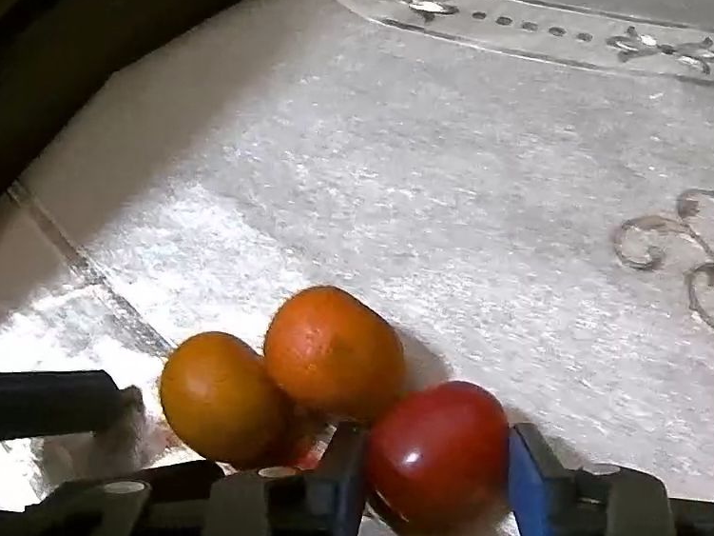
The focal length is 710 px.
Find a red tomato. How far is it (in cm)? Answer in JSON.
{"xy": [436, 456], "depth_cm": 13.1}
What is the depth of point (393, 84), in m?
0.245
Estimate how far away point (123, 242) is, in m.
0.222
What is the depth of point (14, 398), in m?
0.147
